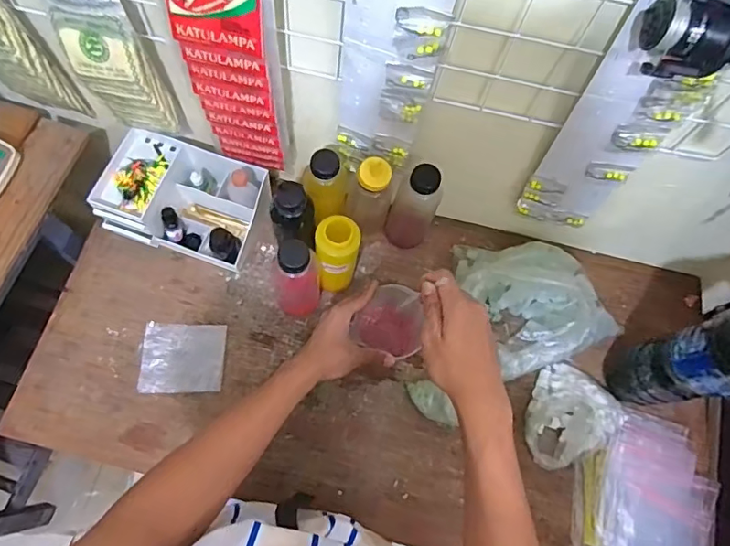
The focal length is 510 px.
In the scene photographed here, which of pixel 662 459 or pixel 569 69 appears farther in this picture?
pixel 662 459

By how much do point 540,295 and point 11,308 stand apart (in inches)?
58.35

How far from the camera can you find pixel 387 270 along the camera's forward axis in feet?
2.726

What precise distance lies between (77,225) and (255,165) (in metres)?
0.340

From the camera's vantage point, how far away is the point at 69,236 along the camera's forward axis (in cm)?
83.9

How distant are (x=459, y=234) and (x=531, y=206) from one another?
0.486ft

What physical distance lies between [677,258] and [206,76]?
751 millimetres

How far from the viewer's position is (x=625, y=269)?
2.846ft

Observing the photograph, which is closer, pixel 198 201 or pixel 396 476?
pixel 396 476

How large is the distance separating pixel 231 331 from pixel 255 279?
0.090 meters

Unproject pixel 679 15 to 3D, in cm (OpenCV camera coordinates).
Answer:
(23.3, -19.2, 38.5)

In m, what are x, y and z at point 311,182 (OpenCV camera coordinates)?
(-0.078, -0.131, 0.726)

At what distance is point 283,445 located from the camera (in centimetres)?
72.8

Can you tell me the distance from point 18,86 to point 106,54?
221mm

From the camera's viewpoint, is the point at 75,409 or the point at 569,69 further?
the point at 75,409

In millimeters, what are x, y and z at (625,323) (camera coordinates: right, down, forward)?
(403, 77, 821)

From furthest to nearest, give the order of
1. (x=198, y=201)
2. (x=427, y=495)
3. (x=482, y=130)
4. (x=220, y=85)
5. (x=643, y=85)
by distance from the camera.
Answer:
(x=198, y=201)
(x=427, y=495)
(x=482, y=130)
(x=220, y=85)
(x=643, y=85)

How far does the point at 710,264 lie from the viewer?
841 mm

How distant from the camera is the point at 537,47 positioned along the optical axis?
0.511 meters

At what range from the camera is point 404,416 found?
0.753 m

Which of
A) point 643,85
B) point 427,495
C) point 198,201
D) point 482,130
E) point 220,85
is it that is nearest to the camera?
point 643,85

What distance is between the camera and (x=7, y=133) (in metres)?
0.751

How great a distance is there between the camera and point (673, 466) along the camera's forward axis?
2.445ft
